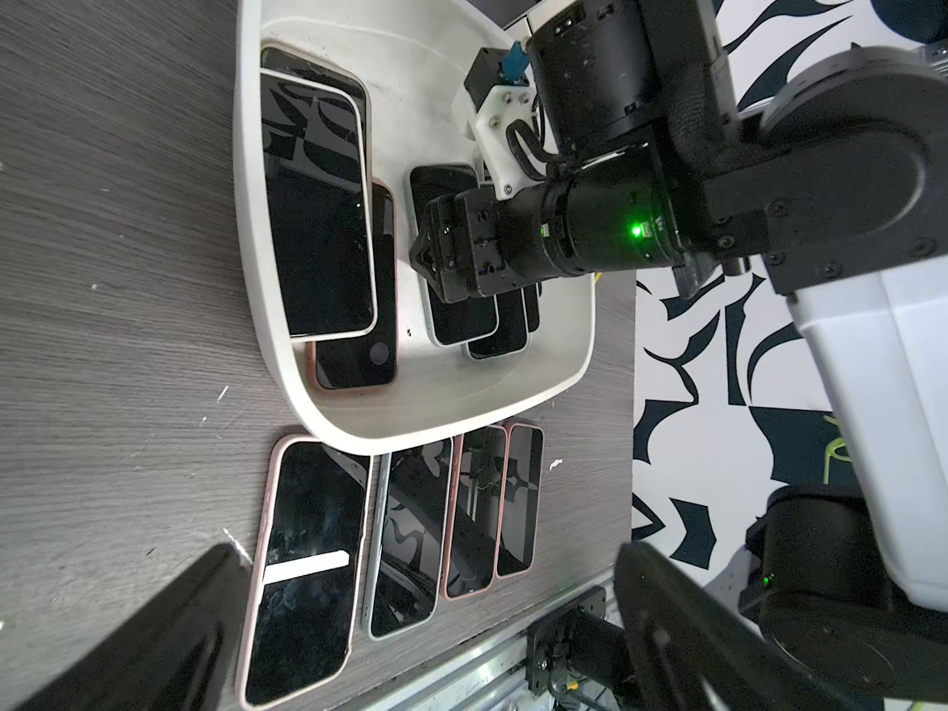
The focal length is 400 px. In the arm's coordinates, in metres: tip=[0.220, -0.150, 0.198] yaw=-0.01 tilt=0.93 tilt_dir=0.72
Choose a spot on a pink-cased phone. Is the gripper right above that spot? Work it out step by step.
Pink-cased phone: pixel (288, 440)
Where the gripper would land: (193, 462)
Gap right in the image ≈ 0.053 m
Gap up in the image ≈ 0.008 m
Image right, in the arm's axes = (cos(yaw), sin(yaw)) = (cos(-0.01), sin(-0.01)) = (1.000, -0.010)
Image up, in the arm's axes = (-sin(yaw), cos(yaw)) = (0.010, 1.000)
Move = gap right × image right + gap up × image up = 0.053 × (1.000, -0.010) + 0.008 × (0.010, 1.000) = (0.053, 0.007) m
Target = tip + move = (0.220, -0.150) + (0.053, 0.007) = (0.273, -0.143) m
Distance to move = √(0.053² + 0.007²) = 0.053 m
Lined up (within 0.02 m)? 0.053 ≥ 0.02, so no
